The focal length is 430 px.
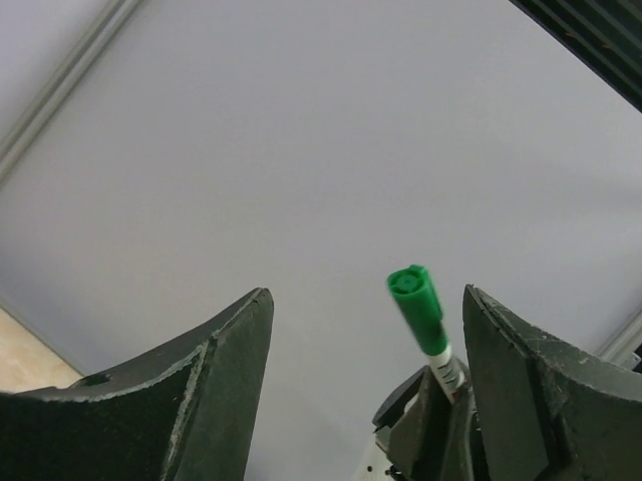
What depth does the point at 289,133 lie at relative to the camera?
74.9cm

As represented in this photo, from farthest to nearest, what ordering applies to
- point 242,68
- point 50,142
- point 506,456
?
point 50,142 → point 242,68 → point 506,456

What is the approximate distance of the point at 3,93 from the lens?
0.740 m

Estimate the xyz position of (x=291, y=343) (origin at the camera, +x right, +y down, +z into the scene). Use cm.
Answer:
(-5.0, 18.1, 77.0)

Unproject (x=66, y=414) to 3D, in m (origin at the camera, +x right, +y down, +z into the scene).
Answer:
(-0.029, 0.020, 0.052)

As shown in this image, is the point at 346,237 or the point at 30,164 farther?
the point at 30,164

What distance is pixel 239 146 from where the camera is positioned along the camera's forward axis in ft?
2.503

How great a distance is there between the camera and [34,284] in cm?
83.2

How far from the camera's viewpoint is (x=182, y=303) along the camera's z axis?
794 mm

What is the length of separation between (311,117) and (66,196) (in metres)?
0.458

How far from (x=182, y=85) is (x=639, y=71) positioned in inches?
106.73

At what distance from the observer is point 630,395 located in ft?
0.201

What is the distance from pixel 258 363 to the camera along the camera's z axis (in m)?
0.131

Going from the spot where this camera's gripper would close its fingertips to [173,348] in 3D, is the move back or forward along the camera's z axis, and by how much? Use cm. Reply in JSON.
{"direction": "back", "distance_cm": 5.0}

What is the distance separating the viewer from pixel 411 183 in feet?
2.377

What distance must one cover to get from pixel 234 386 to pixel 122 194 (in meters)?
0.769

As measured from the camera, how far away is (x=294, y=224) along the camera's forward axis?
2.484 feet

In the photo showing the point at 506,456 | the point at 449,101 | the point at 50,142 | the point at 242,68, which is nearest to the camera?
the point at 506,456

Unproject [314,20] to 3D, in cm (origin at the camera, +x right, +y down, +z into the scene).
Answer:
(-1.0, -37.1, 73.2)

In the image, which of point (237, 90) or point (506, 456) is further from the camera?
point (237, 90)

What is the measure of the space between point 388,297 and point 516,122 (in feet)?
1.196

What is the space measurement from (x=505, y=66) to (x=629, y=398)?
2.466 ft

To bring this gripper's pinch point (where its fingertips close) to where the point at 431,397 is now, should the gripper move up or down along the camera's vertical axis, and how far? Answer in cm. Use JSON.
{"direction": "down", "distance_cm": 5.0}

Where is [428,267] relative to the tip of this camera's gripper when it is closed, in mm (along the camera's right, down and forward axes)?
(170, 26, 580)

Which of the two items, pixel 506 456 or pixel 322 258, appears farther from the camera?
pixel 322 258

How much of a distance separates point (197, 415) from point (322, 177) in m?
0.674

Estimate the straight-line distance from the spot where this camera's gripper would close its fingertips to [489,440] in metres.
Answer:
0.058
